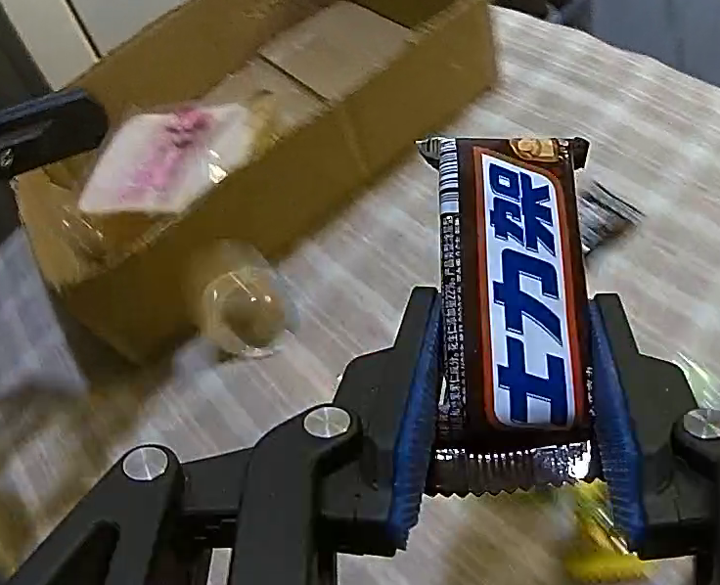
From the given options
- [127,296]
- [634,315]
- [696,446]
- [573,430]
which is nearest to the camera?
[696,446]

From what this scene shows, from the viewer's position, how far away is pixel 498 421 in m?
0.097

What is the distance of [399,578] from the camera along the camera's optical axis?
0.199 meters

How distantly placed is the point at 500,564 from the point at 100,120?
198 millimetres

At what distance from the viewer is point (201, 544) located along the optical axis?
0.265ft

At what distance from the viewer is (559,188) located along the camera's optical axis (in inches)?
4.48

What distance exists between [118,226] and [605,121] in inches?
10.00

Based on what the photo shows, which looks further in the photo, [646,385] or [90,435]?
[90,435]

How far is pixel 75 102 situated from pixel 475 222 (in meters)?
0.139

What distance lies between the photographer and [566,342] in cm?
10.2

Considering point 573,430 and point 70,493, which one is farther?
point 70,493

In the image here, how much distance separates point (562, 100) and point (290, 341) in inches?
7.24

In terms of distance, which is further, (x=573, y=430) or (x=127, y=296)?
(x=127, y=296)

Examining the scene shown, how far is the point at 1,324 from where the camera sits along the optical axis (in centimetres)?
32.7

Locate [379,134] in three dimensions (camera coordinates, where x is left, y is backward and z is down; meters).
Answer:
(-0.008, -0.279, -0.074)

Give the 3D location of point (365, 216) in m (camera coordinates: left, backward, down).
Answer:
(-0.003, -0.289, -0.036)

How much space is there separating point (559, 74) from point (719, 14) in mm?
503

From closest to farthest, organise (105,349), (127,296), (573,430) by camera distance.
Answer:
1. (573,430)
2. (127,296)
3. (105,349)

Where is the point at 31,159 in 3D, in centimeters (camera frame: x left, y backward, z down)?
(10.6, -16.8, -3.4)

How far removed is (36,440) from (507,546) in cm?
23.0

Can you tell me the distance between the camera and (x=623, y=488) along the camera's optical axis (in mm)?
74

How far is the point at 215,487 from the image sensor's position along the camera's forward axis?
0.082m

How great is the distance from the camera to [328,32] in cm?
37.6
